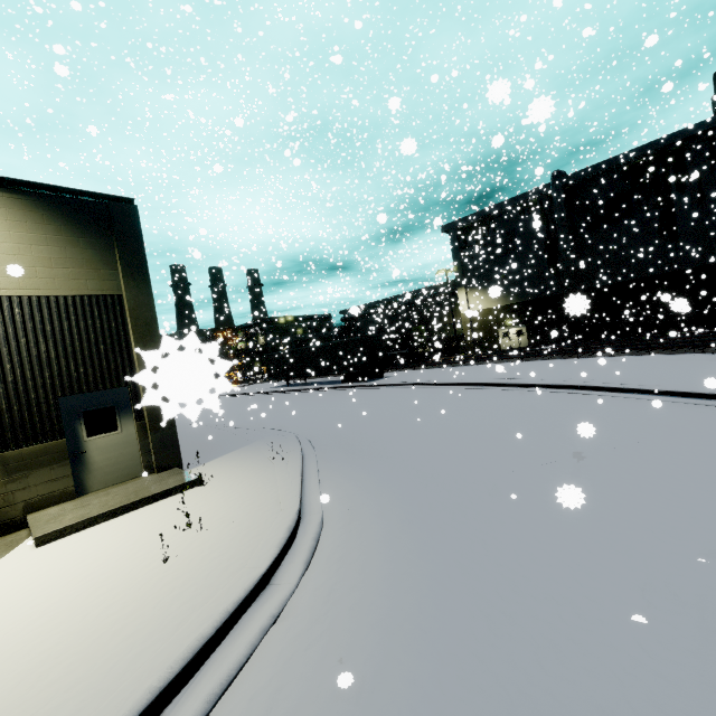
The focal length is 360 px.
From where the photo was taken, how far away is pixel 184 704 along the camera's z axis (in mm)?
3230

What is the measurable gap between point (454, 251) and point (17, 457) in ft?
139

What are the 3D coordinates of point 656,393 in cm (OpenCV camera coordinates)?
(934, 110, 1122)

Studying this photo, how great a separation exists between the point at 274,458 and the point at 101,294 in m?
6.33

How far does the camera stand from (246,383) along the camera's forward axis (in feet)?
189

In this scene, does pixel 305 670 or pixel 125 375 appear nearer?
pixel 305 670

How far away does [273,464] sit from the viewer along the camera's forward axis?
9.64 m

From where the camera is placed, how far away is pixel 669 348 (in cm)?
1978

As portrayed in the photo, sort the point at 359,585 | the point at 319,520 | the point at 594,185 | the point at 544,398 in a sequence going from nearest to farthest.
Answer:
the point at 359,585, the point at 319,520, the point at 544,398, the point at 594,185

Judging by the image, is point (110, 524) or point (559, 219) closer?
point (110, 524)

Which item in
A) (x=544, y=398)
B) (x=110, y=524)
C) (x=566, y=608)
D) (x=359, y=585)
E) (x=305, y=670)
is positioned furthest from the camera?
(x=544, y=398)

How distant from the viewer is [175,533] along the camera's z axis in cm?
637

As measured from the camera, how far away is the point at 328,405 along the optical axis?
2078 cm

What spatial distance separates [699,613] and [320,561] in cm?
427

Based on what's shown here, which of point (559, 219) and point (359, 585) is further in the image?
point (559, 219)

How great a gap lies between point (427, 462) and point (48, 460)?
8975 mm

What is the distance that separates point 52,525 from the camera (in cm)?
719

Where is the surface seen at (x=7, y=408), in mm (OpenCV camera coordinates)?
(-7845, 1139, 8008)

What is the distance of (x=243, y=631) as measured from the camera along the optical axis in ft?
13.1

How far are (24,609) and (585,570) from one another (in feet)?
23.7

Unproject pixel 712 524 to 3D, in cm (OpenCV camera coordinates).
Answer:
(463, 217, 468)

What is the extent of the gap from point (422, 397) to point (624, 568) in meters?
14.0

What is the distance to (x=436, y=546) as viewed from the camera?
16.9 ft
